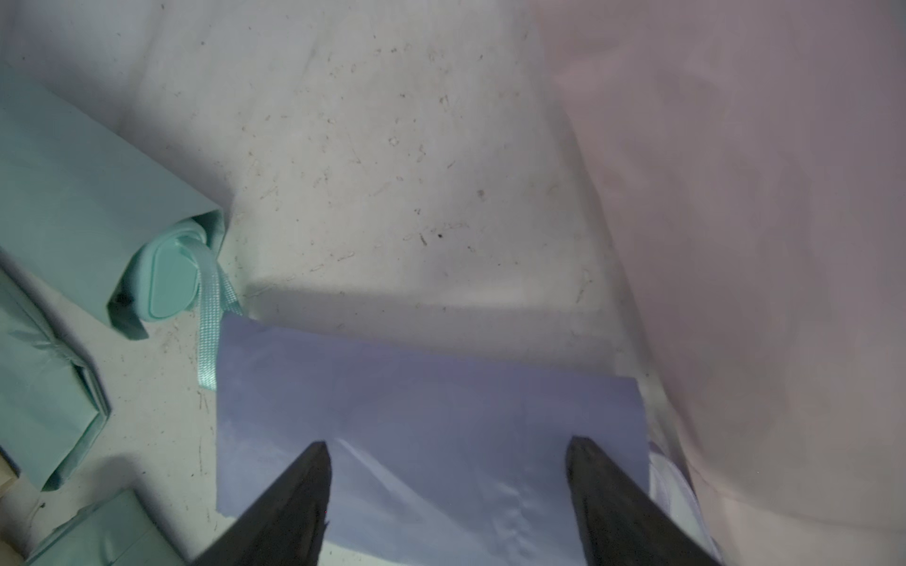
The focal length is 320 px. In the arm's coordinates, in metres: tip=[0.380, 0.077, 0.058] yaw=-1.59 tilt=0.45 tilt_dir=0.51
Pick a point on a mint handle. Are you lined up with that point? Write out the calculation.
Mint handle: at (170, 273)
Where the gripper would land: (456, 440)
Offset right in the image ≈ -0.136 m
Offset up in the image ≈ 0.048 m
Image right, in the arm's axes = (cos(yaw), sin(yaw)) = (cos(-1.59), sin(-1.59)) = (-0.019, -1.000)
Image up, in the arm's axes = (-sin(yaw), cos(yaw)) = (1.000, -0.019)
Move = offset right × image right + offset up × image up = -0.136 × (-0.019, -1.000) + 0.048 × (1.000, -0.019) = (0.051, 0.135) m
New position = tip + move = (0.380, 0.077) + (0.051, 0.135) = (0.431, 0.212) m
Length of the move = √(0.051² + 0.135²) = 0.144 m
Lined up (within 0.02 m)? 0.144 ≥ 0.02, so no
